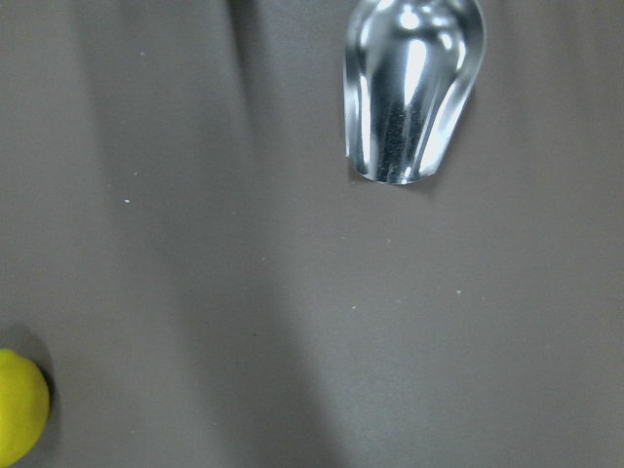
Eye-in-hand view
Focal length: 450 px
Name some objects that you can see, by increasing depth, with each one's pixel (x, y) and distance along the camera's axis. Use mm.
1. shiny metal scoop: [411, 68], 323 mm
2. yellow ball: [24, 395], 336 mm

